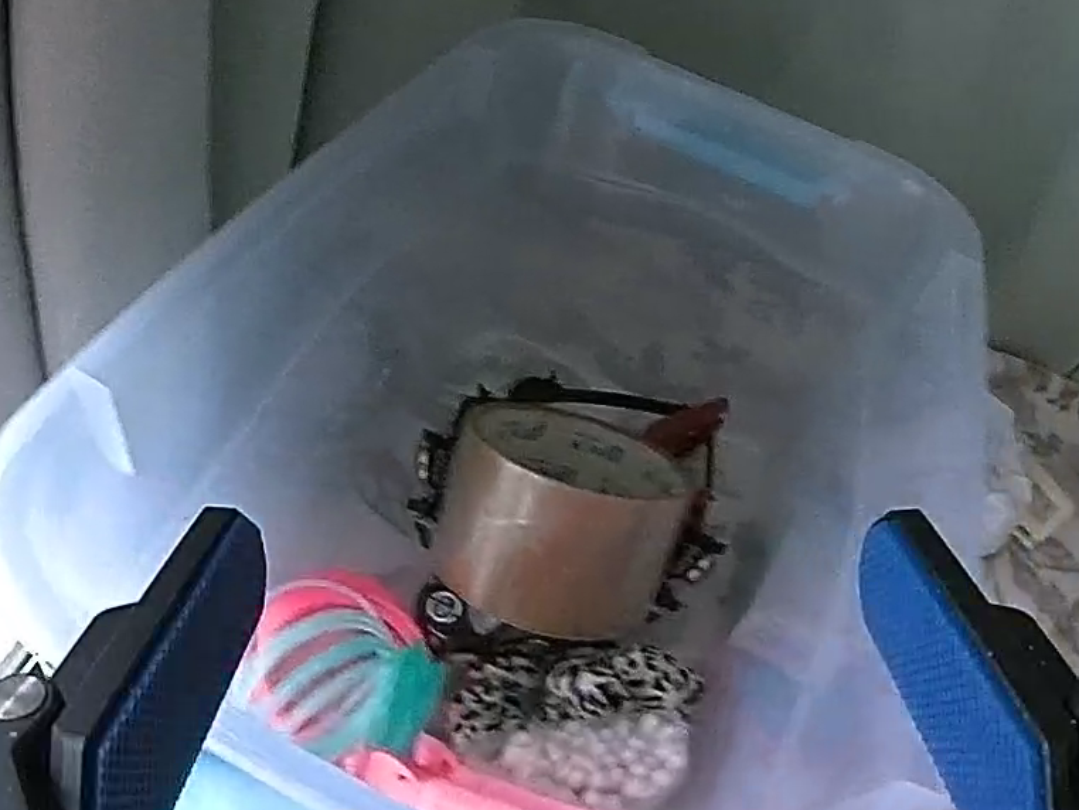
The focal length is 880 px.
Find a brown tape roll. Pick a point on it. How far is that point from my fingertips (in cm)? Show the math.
Where the fingertips would meet: pixel (555, 514), depth: about 13.1 cm
Brown tape roll: pixel (557, 530), depth: about 27.7 cm
Ahead = object depth - fingertip depth = 27.7 - 13.1 = 14.6 cm
Right of the fingertips: about 0.0 cm
Down from the fingertips: about 4.4 cm
Distance = sqrt(ahead^2 + right^2 + down^2) = sqrt(14.6^2 + 0.0^2 + 4.4^2) = 15.2 cm
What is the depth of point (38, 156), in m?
0.19
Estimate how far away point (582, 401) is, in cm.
41.4
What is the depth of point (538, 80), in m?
0.34
